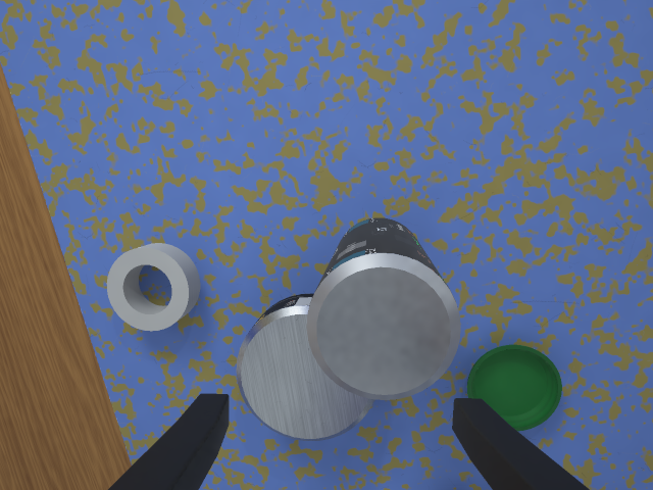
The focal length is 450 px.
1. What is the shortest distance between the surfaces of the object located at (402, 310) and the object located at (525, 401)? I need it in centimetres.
6cm
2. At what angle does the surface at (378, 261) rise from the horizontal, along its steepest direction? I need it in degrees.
44 deg
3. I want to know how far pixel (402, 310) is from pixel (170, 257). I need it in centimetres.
18cm
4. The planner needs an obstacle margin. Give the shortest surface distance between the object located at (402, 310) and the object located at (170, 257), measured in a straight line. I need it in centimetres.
9cm
